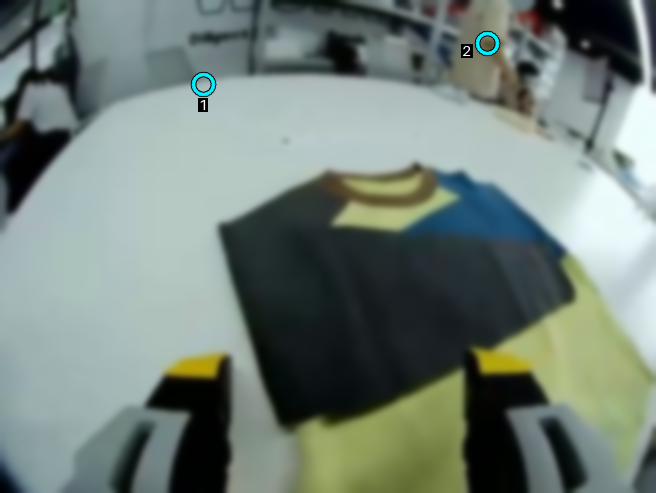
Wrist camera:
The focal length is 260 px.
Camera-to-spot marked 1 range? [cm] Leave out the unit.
61.0
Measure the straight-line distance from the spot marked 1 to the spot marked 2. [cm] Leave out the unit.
123.5
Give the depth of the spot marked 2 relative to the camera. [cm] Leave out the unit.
78.2
